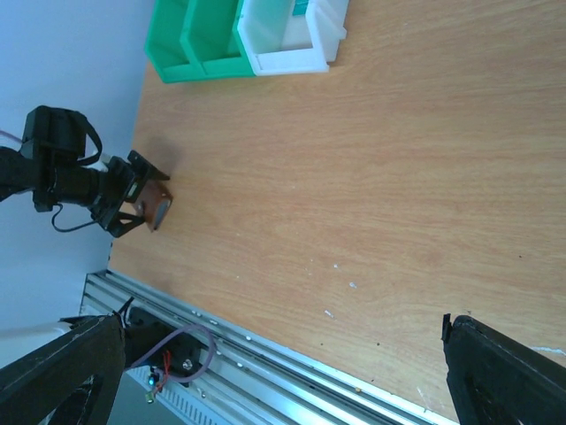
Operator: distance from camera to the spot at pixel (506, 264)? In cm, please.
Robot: About 30.2 centimeters from the camera.
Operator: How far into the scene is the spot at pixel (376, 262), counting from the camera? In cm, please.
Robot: Somewhere near 37.5 centimeters.
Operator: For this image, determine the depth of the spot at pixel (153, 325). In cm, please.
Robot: 56.6 centimeters or so.
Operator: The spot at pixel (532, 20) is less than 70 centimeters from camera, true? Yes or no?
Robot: Yes
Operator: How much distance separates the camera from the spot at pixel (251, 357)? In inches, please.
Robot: Estimated at 18.5 inches.
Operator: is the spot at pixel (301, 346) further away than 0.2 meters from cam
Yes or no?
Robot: Yes
